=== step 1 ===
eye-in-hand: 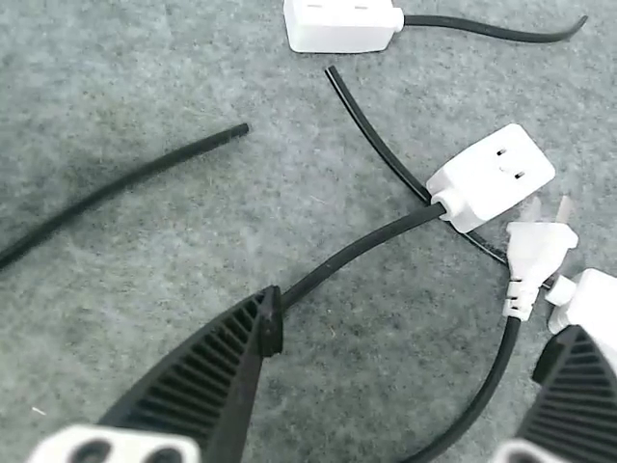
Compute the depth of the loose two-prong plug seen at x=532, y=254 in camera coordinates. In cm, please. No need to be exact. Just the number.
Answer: 17
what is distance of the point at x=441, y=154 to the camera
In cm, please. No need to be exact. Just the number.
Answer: 20
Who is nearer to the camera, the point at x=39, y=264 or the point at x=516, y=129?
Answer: point at x=39, y=264
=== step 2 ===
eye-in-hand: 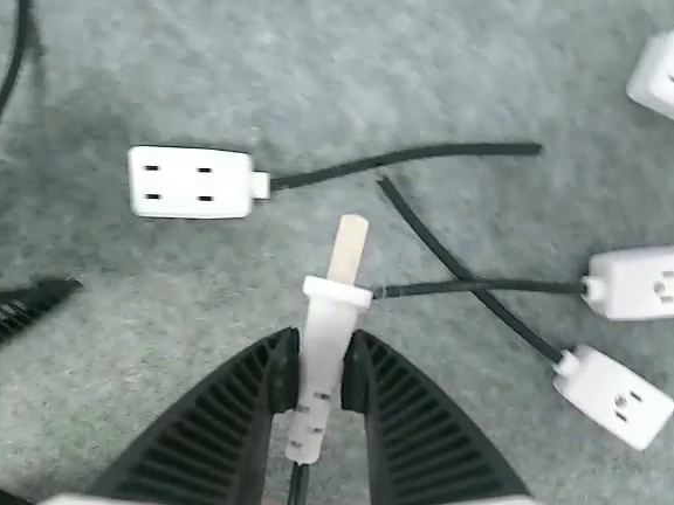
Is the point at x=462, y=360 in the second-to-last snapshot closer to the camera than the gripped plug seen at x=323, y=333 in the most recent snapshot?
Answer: No.
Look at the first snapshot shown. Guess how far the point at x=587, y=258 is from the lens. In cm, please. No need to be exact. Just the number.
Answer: 19
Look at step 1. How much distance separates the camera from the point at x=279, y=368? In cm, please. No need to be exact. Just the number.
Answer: 15
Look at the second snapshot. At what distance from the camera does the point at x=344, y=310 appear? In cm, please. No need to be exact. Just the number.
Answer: 12
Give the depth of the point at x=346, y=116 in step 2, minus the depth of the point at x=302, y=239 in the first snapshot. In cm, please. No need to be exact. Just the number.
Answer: 7
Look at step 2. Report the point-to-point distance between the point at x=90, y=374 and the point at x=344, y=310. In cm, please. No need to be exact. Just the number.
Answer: 19
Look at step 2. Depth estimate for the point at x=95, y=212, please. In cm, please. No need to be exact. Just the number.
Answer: 25
